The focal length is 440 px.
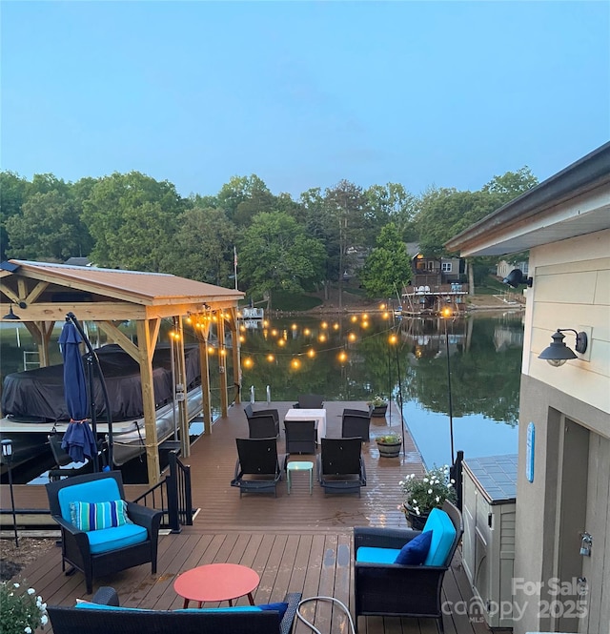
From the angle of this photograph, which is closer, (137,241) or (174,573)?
(174,573)

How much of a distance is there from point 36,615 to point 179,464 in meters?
2.64

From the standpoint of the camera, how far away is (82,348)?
1411 centimetres

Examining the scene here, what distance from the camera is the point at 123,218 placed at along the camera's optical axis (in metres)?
40.9

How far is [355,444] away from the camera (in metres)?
6.42

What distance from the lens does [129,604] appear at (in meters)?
3.86

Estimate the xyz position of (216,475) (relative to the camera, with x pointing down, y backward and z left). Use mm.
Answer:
(2634, -7363, 1468)

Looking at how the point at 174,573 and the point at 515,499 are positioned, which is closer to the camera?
the point at 515,499

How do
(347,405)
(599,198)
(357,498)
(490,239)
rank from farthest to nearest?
(347,405) > (357,498) > (490,239) > (599,198)

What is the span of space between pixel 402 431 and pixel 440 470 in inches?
172

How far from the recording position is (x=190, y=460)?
317 inches

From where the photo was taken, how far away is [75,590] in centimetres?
411

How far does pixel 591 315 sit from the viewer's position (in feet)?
7.79

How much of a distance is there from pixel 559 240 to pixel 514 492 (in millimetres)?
2011

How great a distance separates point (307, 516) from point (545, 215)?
5.07 m

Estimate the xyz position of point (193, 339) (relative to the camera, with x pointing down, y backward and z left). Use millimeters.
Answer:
(1571, -30375, 7691)

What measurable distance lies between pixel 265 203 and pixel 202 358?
1558 inches

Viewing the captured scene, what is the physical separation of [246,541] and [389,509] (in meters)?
2.11

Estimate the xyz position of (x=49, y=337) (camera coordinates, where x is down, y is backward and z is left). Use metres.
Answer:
(0.46, -10.20, 5.90)

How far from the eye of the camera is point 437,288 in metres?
46.2

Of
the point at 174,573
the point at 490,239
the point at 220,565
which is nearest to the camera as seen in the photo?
the point at 490,239

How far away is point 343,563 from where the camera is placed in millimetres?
4422

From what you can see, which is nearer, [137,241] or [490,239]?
[490,239]
